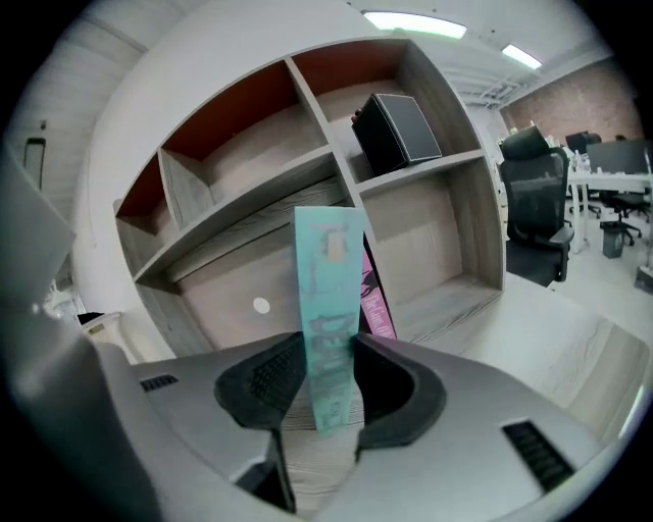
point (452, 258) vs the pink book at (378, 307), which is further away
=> Point (452, 258).
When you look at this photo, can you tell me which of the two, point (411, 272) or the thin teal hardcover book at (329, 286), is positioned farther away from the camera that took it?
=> Point (411, 272).
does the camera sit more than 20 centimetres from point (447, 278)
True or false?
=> True.
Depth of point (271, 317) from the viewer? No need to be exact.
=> Around 39 centimetres.
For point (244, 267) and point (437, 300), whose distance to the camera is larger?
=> Point (244, 267).
